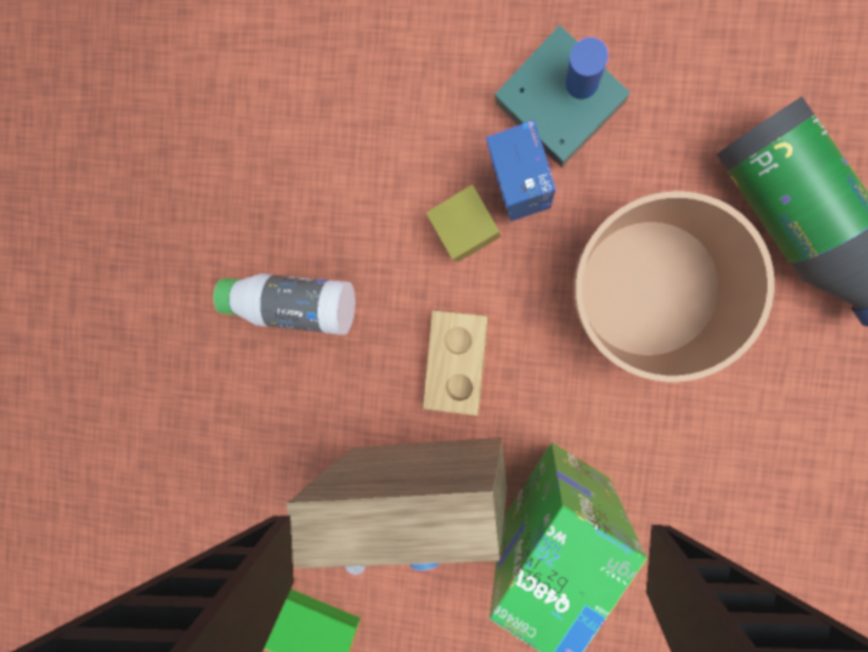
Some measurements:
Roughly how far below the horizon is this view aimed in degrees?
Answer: 80°
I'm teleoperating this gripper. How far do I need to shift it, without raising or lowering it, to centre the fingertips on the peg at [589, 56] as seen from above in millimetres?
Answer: 225 millimetres
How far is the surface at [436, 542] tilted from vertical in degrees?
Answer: 90°
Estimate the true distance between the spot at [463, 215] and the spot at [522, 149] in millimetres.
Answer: 70 millimetres
